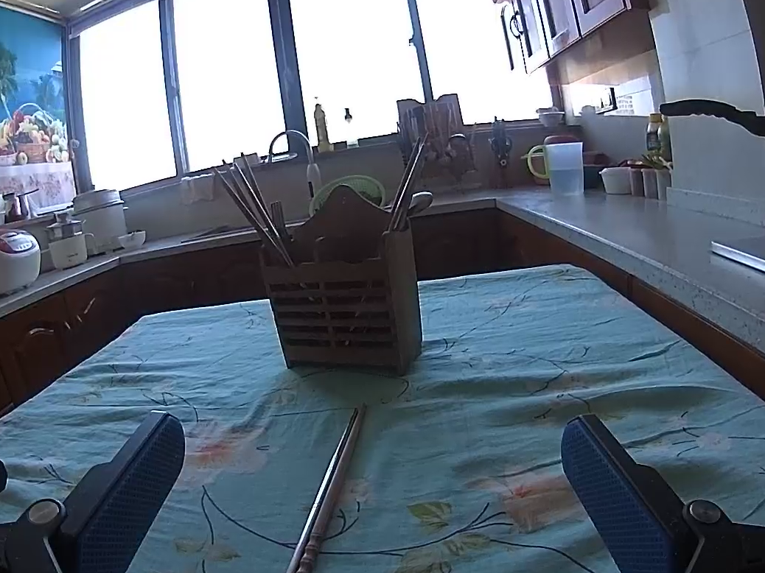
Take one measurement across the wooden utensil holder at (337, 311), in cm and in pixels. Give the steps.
Physical size ≈ 14.4 cm
Edge pixels: (274, 317), (418, 299)
Size in the image = √((418 − 274)² + (317 − 299)²) = 145 px
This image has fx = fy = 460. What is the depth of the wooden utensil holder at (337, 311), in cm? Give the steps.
Depth = focal length × physical size ÷ size in the image = 460 × 14.4 ÷ 145 = 45.7 cm
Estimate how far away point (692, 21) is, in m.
0.56
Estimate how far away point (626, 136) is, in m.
1.32
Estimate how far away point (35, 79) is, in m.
1.64
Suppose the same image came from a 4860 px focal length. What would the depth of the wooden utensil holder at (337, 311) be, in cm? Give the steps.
Depth = focal length × physical size ÷ size in the image = 4860 × 14.4 ÷ 145 = 482.6 cm
